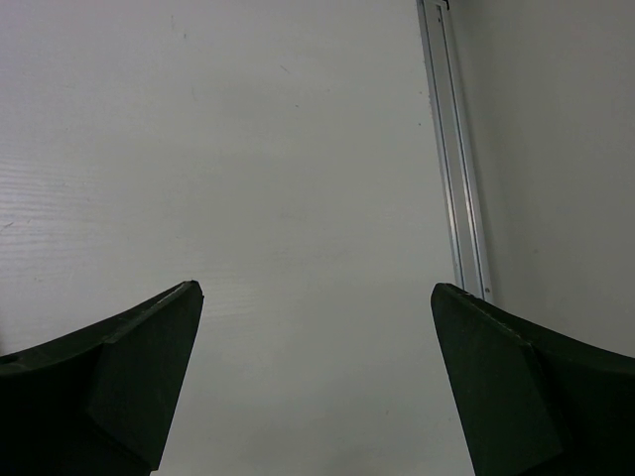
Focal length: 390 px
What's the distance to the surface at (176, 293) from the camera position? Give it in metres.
0.130
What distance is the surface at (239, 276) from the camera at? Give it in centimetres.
29.9
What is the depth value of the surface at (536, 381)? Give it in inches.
3.1
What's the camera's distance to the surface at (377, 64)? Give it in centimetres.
41.0
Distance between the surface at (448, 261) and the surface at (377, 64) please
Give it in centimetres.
21.9
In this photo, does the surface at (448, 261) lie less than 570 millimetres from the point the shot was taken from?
yes
